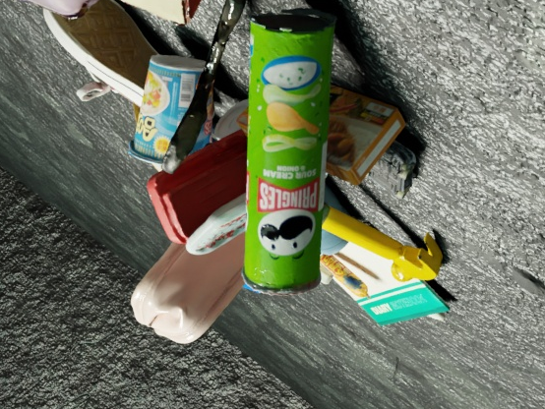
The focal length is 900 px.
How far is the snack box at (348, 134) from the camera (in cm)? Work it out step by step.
Edge pixels: (238, 104), (415, 167)
Real size across the line of sight ~ 17.3 cm
Size in pixels = sqrt((415 - 238)**2 + (167 - 104)**2) = 188 px
Depth = focal length * real size / size in pixels = 900 * 17.3 / 188 = 82.8 cm
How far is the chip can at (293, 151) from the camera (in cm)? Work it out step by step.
Edge pixels: (292, 10), (284, 292)
Real size across the line of sight ~ 23.9 cm
Size in pixels = sqrt((292 - 284)**2 + (292 - 10)**2) = 282 px
Depth = focal length * real size / size in pixels = 900 * 23.9 / 282 = 76.3 cm
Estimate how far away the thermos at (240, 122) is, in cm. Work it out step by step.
Edge pixels: (226, 111), (346, 244)
Real size across the line of sight ~ 20.9 cm
Size in pixels = sqrt((346 - 226)**2 + (244 - 111)**2) = 179 px
Depth = focal length * real size / size in pixels = 900 * 20.9 / 179 = 105.1 cm
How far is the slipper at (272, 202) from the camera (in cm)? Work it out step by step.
Edge pixels: (271, 133), (271, 257)
Real size across the line of sight ~ 16.0 cm
Size in pixels = 257 - 133 = 124 px
Depth = focal length * real size / size in pixels = 900 * 16.0 / 124 = 116.1 cm
